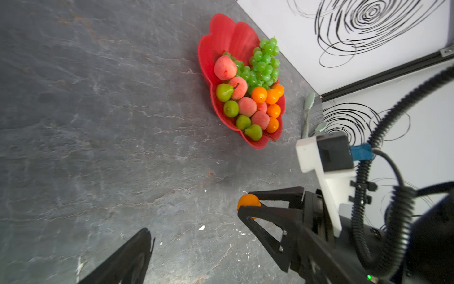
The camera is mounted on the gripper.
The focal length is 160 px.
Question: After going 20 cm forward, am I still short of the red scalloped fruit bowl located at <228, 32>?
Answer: yep

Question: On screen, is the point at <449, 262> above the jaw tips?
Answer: nope

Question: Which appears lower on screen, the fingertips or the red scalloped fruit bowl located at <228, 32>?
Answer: the fingertips

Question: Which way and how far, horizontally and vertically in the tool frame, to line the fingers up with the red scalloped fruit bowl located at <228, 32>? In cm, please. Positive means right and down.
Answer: +0.7, -13.1

